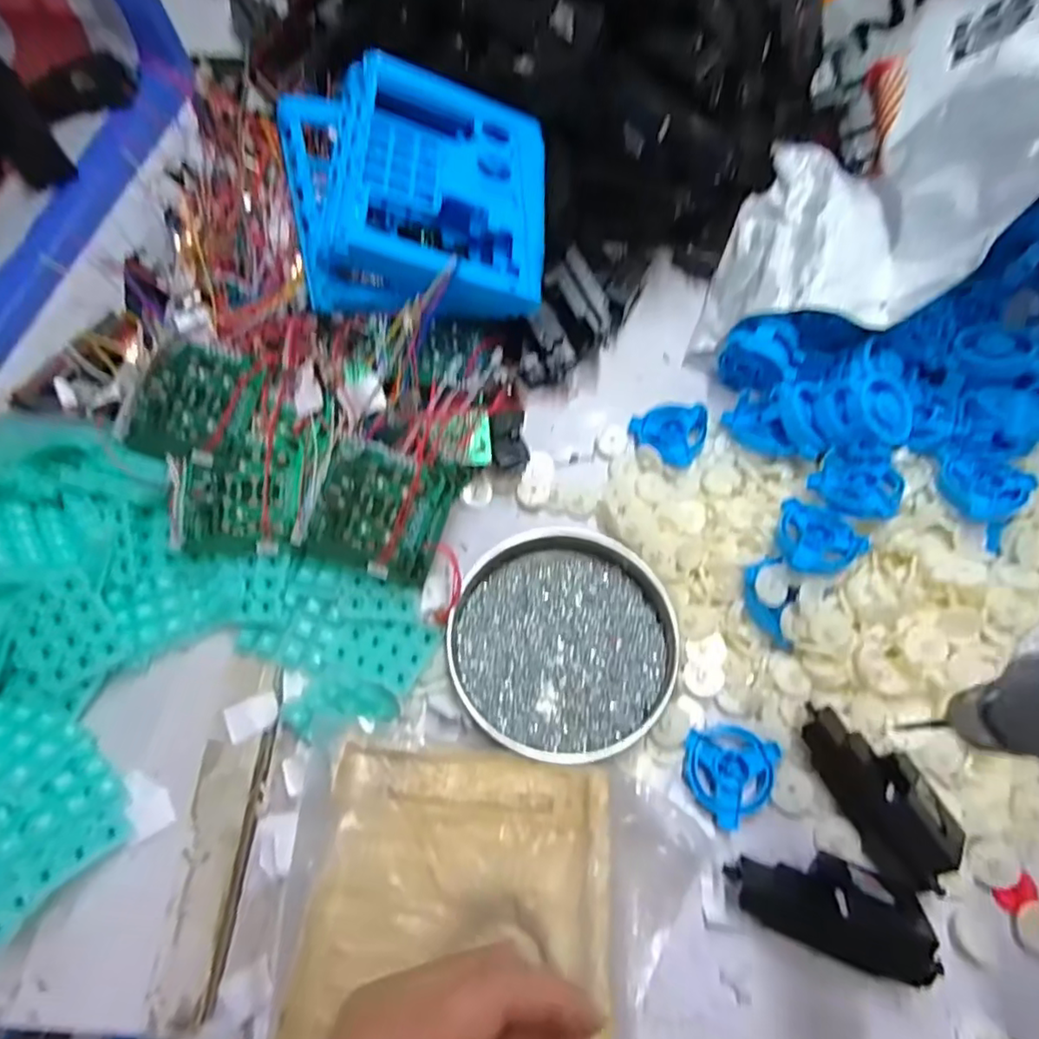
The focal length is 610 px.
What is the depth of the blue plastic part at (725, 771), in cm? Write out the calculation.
Endpoints: (728, 723), (728, 832)
Physical span ≈ 6.2 cm
Span in pixels = 832 - 723 = 109 px
Depth = focal length * physical span / span in pixels = 610 * 6.2 / 109 = 34.7 cm
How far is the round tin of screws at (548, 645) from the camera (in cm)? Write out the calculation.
Endpoints: (559, 526), (559, 764)
Physical span ≈ 14.6 cm
Span in pixels = 764 - 526 = 238 px
Depth = focal length * physical span / span in pixels = 610 * 14.6 / 238 = 37.4 cm
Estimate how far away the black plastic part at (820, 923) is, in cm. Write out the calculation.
Endpoints: (723, 869), (942, 969)
Physical span ≈ 12.6 cm
Span in pixels = sqrt((942 - 723)^2 + (969 - 869)^2) = 241 px
Depth = focal length * physical span / span in pixels = 610 * 12.6 / 241 = 31.9 cm
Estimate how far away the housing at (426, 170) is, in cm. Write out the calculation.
Endpoints: (286, 178), (544, 178)
Physical span ≈ 16.7 cm
Span in pixels = 544 - 286 = 258 px
Depth = focal length * physical span / span in pixels = 610 * 16.7 / 258 = 39.5 cm
